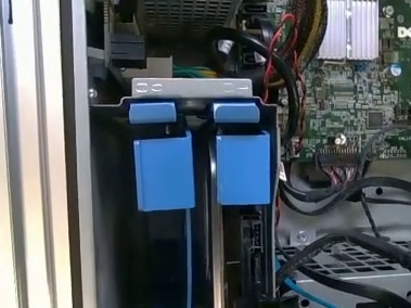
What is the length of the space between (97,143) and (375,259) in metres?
0.195

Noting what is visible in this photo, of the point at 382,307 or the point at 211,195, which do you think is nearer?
the point at 211,195

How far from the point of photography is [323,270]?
245 millimetres

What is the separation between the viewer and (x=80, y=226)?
0.143m

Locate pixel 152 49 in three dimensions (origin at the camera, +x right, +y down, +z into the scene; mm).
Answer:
(-35, -70, 298)

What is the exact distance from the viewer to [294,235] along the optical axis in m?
0.313

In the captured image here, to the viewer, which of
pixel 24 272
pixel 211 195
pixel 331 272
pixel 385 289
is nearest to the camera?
pixel 211 195

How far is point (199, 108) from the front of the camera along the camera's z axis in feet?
0.545

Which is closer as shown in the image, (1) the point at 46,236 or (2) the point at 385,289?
(2) the point at 385,289

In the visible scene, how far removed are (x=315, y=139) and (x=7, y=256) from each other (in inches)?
9.16

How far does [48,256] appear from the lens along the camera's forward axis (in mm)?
305

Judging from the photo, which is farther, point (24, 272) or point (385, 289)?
point (24, 272)

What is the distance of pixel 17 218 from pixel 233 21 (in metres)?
0.199

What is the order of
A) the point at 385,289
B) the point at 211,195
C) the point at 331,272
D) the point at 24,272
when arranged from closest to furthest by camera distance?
the point at 211,195, the point at 385,289, the point at 331,272, the point at 24,272

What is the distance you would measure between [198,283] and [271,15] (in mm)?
194

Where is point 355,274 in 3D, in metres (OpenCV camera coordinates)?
(0.084, 0.067, 0.230)

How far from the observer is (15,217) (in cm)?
30.5

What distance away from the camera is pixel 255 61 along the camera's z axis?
0.897 ft

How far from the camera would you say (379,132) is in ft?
1.024

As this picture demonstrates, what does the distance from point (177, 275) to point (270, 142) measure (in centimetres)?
17.2

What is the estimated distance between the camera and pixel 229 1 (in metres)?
0.225

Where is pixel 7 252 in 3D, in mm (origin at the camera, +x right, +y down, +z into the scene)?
(-138, 69, 302)

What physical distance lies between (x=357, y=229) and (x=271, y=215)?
0.592ft
